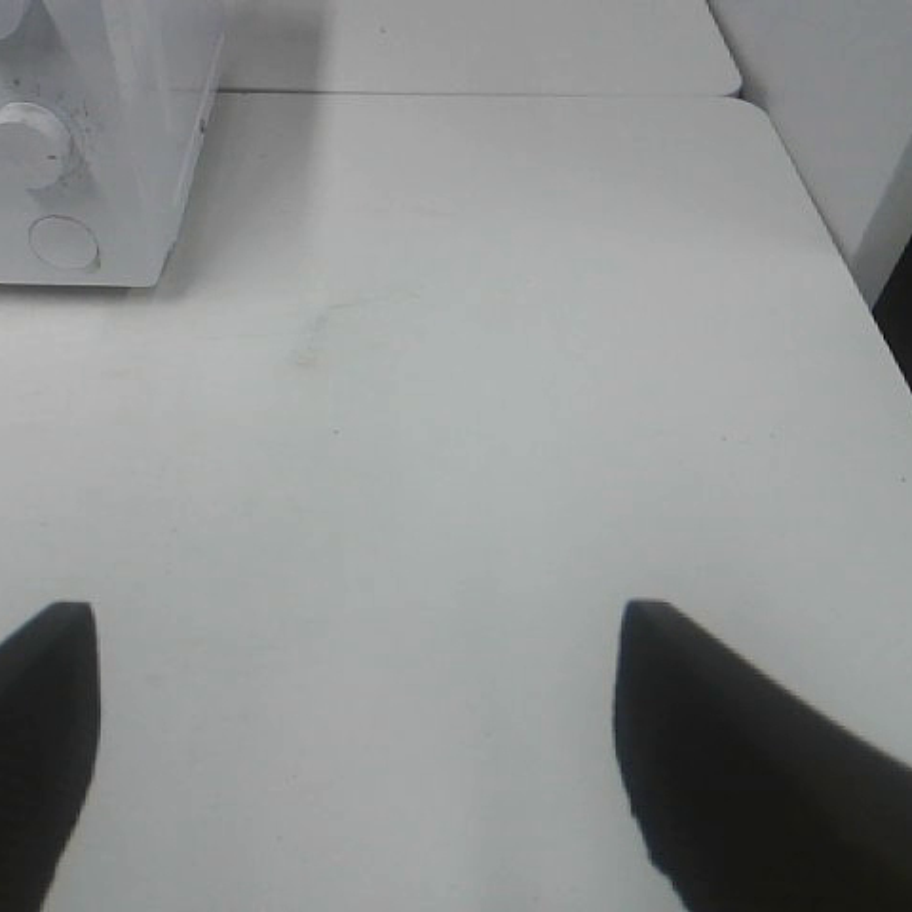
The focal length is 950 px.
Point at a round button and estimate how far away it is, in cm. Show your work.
Pixel: (65, 246)
Edges: (31, 243), (97, 243)
Size in pixels = 97 - 31 = 66 px
Real size ~ 3.5 cm
Distance from the camera = focal length * real size / size in pixels = 950 * 3.5 / 66 = 50.4 cm
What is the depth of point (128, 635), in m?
0.404
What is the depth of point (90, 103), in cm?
44.6
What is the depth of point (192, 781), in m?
0.362
